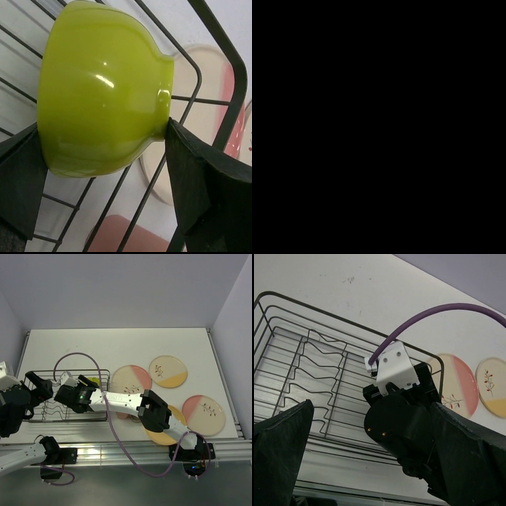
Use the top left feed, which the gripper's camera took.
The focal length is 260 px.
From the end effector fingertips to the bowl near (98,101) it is 3.8 cm.
